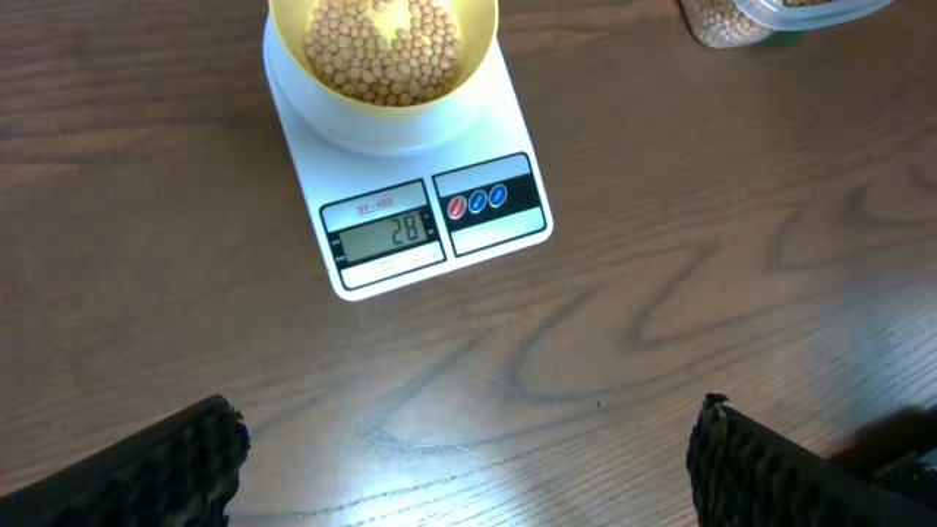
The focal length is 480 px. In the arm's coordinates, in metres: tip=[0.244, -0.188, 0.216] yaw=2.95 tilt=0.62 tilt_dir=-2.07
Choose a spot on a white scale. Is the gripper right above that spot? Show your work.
White scale: pixel (417, 214)
Spot straight below the gripper: (397, 358)
Error right in the picture: about 0.009 m
Error up in the picture: about 0.093 m
Picture right, in the arm's axes = (cos(yaw), sin(yaw)) = (cos(2.95), sin(2.95)) = (-0.982, 0.190)
Picture up, in the arm's axes = (-sin(yaw), cos(yaw)) = (-0.190, -0.982)
Move = error right * picture right + error up * picture up = 0.009 * (-0.982, 0.190) + 0.093 * (-0.190, -0.982) = (-0.027, -0.090) m
Target = tip + move = (0.244, -0.188) + (-0.027, -0.090) = (0.217, -0.278) m
Distance to move = sqrt((-0.027)^2 + (-0.090)^2) = 0.094 m
Lined up (within 0.02 m)? 0.094 >= 0.02, so no
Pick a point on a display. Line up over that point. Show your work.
Display: pixel (396, 233)
Spot straight below the gripper: (397, 358)
Error right in the picture: about -0.004 m
Error up in the picture: about 0.081 m
Picture right, in the arm's axes = (cos(yaw), sin(yaw)) = (cos(2.95), sin(2.95)) = (-0.982, 0.190)
Picture up, in the arm's axes = (-sin(yaw), cos(yaw)) = (-0.190, -0.982)
Move = error right * picture right + error up * picture up = -0.004 * (-0.982, 0.190) + 0.081 * (-0.190, -0.982) = (-0.011, -0.080) m
Target = tip + move = (0.244, -0.188) + (-0.011, -0.080) = (0.233, -0.268) m
Distance to move = sqrt((-0.011)^2 + (-0.080)^2) = 0.081 m
Lined up before the move (within 0.02 m)? 0.081 >= 0.02, so no
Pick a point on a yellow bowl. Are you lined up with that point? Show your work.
Yellow bowl: pixel (479, 24)
Spot straight below the gripper: (397, 358)
Error right in the picture: about 0.037 m
Error up in the picture: about 0.197 m
Picture right, in the arm's axes = (cos(yaw), sin(yaw)) = (cos(2.95), sin(2.95)) = (-0.982, 0.190)
Picture up, in the arm's axes = (-sin(yaw), cos(yaw)) = (-0.190, -0.982)
Move = error right * picture right + error up * picture up = 0.037 * (-0.982, 0.190) + 0.197 * (-0.190, -0.982) = (-0.074, -0.186) m
Target = tip + move = (0.244, -0.188) + (-0.074, -0.186) = (0.170, -0.374) m
Distance to move = sqrt((-0.074)^2 + (-0.186)^2) = 0.200 m
Lined up (within 0.02 m)? 0.200 >= 0.02, so no
